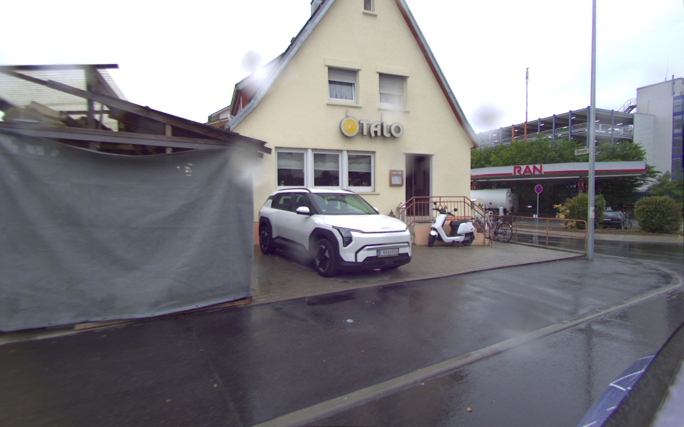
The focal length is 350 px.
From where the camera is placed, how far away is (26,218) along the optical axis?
11.4 ft

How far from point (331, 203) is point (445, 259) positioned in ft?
9.77

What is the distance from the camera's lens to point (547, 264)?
8326 mm

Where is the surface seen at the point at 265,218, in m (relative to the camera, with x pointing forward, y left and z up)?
(8.59, 1.75, -0.20)

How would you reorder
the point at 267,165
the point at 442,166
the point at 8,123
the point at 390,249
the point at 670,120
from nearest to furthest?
the point at 8,123 → the point at 390,249 → the point at 267,165 → the point at 442,166 → the point at 670,120

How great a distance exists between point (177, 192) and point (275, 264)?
3.37m

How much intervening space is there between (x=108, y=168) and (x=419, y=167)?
1124cm

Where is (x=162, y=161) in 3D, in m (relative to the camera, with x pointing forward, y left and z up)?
(4.07, 2.02, 0.53)

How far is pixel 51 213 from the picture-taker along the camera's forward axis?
3.58 m

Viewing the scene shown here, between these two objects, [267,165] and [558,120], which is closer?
[267,165]

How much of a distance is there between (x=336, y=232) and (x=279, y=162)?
547cm

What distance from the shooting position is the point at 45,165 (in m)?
3.52

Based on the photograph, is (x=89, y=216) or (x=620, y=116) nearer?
(x=89, y=216)

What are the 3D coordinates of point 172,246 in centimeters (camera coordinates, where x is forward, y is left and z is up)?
(412, 193, -42)

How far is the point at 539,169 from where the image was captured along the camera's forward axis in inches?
1333

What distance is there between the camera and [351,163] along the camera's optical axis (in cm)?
1175

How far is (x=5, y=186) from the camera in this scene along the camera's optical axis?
3.38 m

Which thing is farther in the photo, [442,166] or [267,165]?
[442,166]

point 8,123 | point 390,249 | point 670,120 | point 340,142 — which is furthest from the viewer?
point 670,120

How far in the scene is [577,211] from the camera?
24.2 m

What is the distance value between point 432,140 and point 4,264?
11.5 metres

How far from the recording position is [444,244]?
35.9 feet

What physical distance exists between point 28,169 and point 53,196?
32 cm
